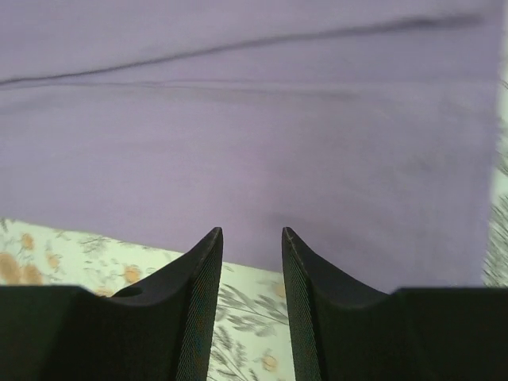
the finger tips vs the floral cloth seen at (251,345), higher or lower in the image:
higher
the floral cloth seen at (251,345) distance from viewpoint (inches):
9.2
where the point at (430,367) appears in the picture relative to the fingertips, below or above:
below
